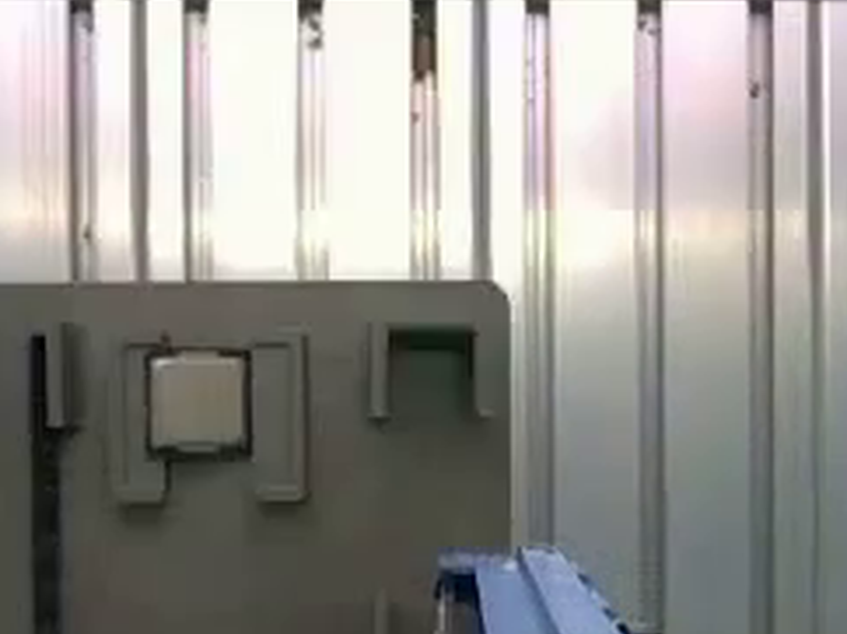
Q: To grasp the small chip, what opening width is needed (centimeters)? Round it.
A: About 3 cm, judging by the image.
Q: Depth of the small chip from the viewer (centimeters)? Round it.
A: Roughly 47 cm from the viewpoint.
